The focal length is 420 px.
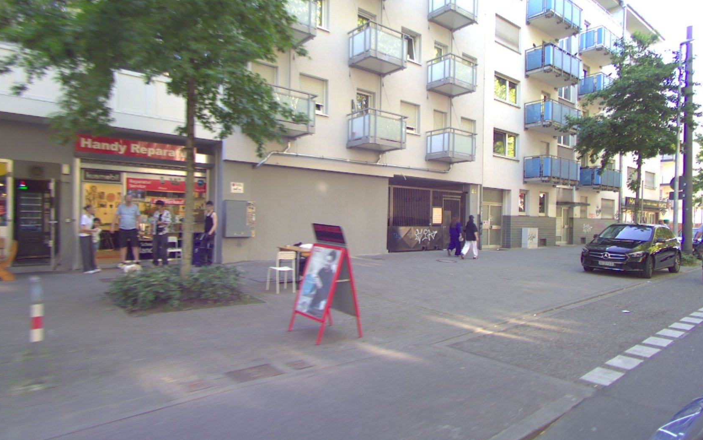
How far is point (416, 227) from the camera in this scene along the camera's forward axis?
1751cm

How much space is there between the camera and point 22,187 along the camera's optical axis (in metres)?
11.1

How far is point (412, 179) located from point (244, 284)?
11929 millimetres

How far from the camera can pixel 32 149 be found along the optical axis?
32.5ft

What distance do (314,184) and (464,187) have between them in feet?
29.1

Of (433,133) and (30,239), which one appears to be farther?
(433,133)

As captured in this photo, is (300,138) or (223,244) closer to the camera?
(223,244)

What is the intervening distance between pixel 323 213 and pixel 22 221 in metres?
8.61

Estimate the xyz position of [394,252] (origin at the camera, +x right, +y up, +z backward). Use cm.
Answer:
(166, -119, -1617)

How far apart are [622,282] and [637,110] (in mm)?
9594

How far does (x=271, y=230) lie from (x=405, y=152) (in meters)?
6.42

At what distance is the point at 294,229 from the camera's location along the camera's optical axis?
533 inches

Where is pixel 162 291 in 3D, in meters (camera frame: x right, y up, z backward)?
(-2.95, -1.07, -6.43)

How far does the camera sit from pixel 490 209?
69.9 ft

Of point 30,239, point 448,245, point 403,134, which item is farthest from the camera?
point 448,245

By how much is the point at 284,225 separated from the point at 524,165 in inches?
585

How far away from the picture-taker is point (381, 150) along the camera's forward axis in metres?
15.6

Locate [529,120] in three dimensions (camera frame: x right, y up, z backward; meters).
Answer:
(9.49, 5.10, -22.78)

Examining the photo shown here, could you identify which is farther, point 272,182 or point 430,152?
point 430,152

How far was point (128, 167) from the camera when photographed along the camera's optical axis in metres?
11.1

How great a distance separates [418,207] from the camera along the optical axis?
22652mm

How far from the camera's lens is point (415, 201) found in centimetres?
2300

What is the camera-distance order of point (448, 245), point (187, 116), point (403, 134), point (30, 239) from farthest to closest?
point (448, 245) > point (403, 134) > point (30, 239) > point (187, 116)
